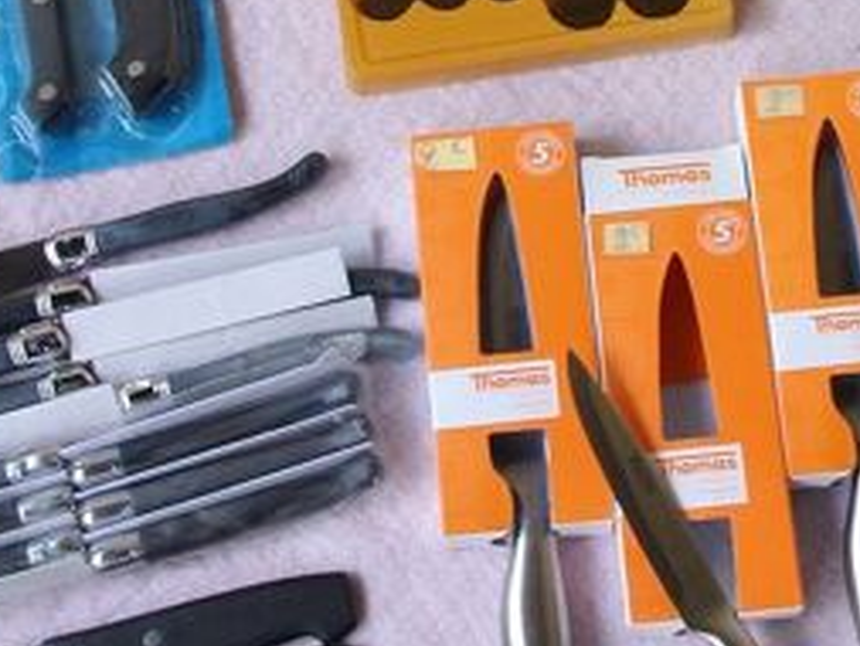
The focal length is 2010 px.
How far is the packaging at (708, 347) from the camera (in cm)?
79.0
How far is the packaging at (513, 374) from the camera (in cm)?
79.5
